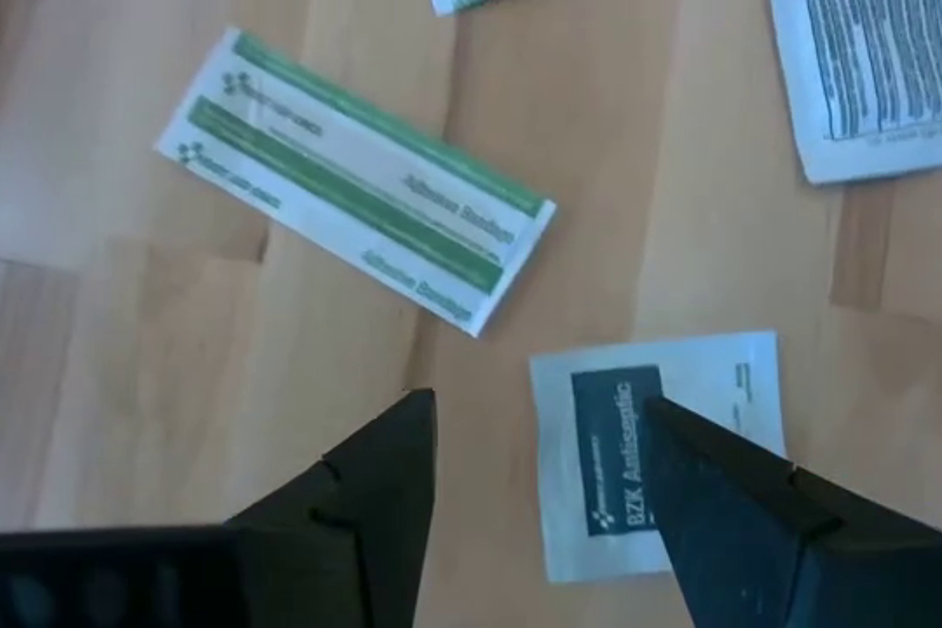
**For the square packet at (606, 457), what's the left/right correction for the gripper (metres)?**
Right 0.015 m.

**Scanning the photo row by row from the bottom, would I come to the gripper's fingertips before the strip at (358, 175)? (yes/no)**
Yes.

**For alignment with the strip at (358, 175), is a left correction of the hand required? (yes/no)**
Yes.

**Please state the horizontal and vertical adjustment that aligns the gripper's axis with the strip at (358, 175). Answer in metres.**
Left 0.042 m; up 0.042 m.

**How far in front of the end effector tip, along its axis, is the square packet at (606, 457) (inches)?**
0.5 in.

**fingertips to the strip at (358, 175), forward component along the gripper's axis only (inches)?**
1.5 in.

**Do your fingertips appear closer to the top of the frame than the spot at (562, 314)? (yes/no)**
No.

